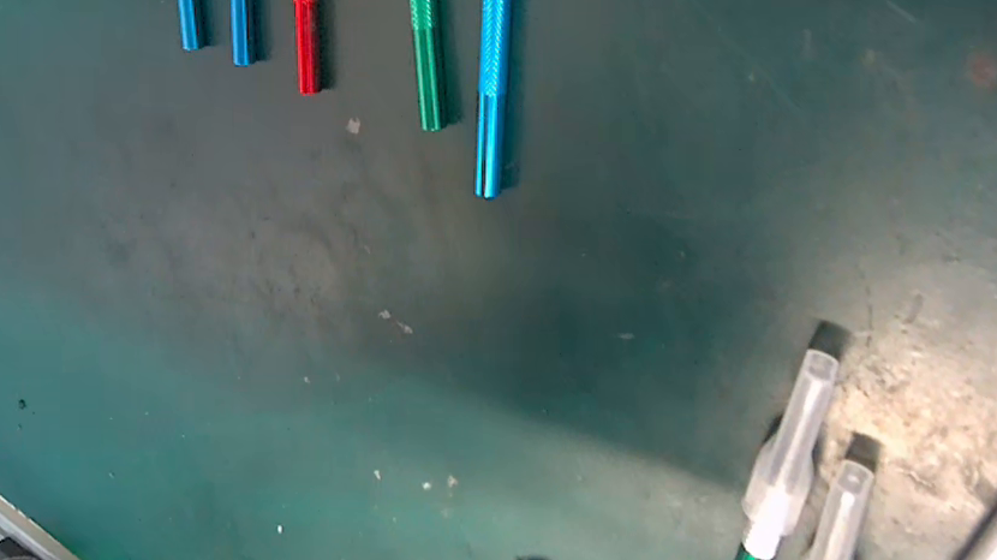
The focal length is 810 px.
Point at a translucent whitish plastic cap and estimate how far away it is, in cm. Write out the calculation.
Location: (776, 496)
Edges: (755, 556), (825, 353)
Apparent size = √((825 − 755)² + (556 − 353)²) = 215 px
Real size ≈ 5.1 cm
Depth = focal length × real size / apparent size = 810 × 5.1 / 215 = 19.2 cm
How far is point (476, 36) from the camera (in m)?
0.217
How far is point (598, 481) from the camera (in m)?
0.222
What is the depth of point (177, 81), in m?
0.299
